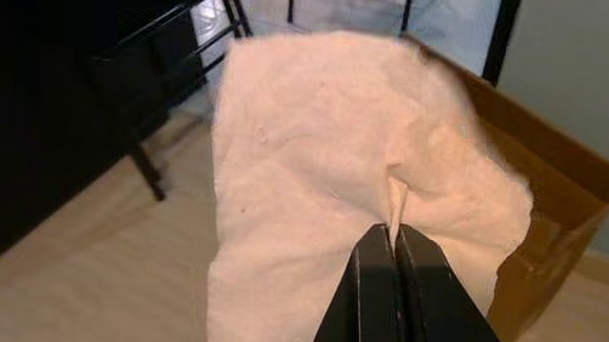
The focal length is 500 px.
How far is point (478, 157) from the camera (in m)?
0.130
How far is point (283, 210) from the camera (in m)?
0.128
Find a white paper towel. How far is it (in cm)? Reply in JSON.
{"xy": [343, 136], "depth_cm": 12.6}
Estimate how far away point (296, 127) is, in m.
0.132
